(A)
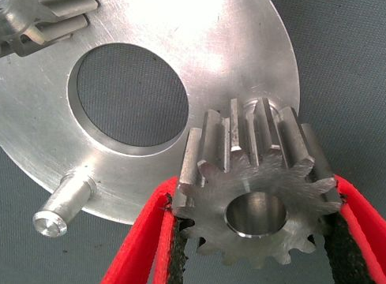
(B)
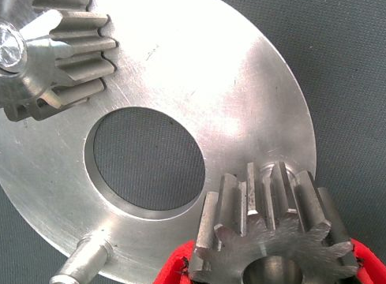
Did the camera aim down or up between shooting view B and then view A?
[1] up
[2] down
2
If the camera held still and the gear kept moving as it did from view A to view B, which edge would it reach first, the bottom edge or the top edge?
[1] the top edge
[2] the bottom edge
2
